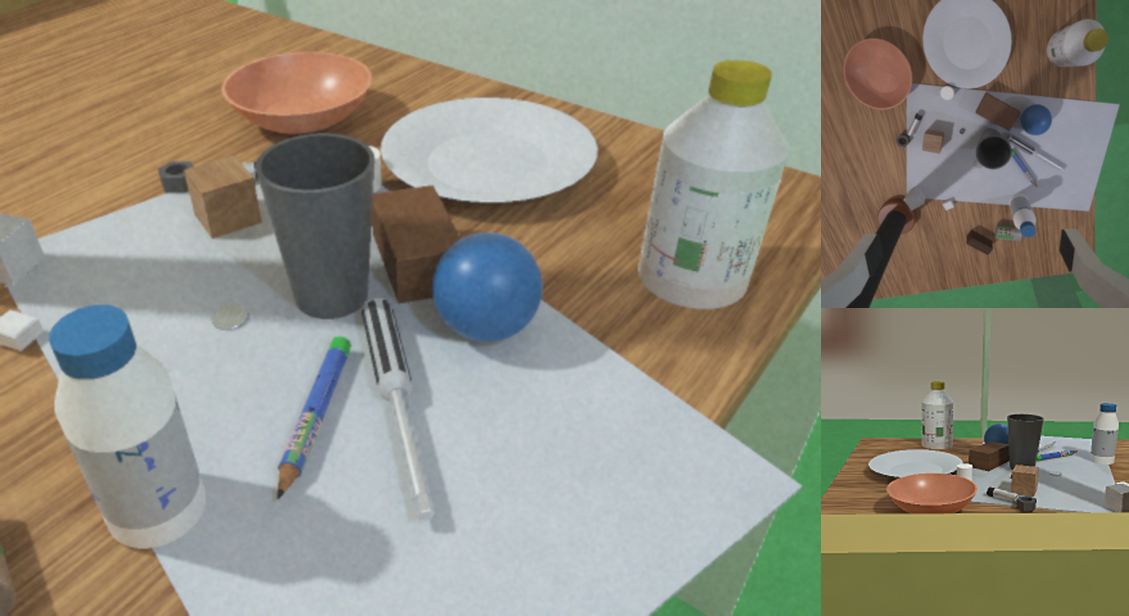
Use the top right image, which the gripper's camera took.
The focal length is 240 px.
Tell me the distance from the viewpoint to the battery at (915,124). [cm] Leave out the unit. 50.2
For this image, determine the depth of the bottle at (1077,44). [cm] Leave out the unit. 36.2
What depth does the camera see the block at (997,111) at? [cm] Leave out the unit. 47.3
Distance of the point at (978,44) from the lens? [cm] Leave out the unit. 46.3
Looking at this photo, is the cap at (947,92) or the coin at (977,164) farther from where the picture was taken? coin
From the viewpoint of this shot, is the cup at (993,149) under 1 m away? Yes.
